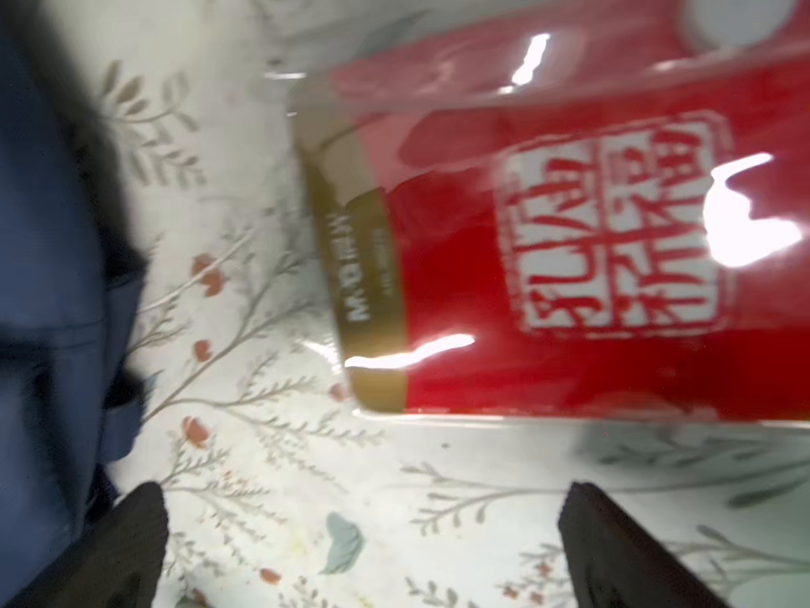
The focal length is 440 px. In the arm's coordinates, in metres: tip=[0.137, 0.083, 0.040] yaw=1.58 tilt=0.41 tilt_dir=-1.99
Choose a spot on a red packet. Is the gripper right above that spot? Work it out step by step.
Red packet: at (716, 213)
Going straight down, the gripper lands at: (401, 426)
Gap right in the picture ≈ 0.056 m
Gap up in the picture ≈ 0.060 m
Picture right, in the arm's axes = (cos(yaw), sin(yaw)) = (cos(1.58), sin(1.58)) = (-0.009, 1.000)
Picture up, in the arm's axes = (-sin(yaw), cos(yaw)) = (-1.000, -0.009)
Move = gap right × picture right + gap up × picture up = 0.056 × (-0.009, 1.000) + 0.060 × (-1.000, -0.009) = (-0.061, 0.055) m
Goal = tip + move = (0.137, 0.083) + (-0.061, 0.055) = (0.076, 0.138) m
Distance to move = √((-0.061)² + 0.055²) = 0.082 m
Lined up (within 0.02 m)? 0.082 ≥ 0.02, so no
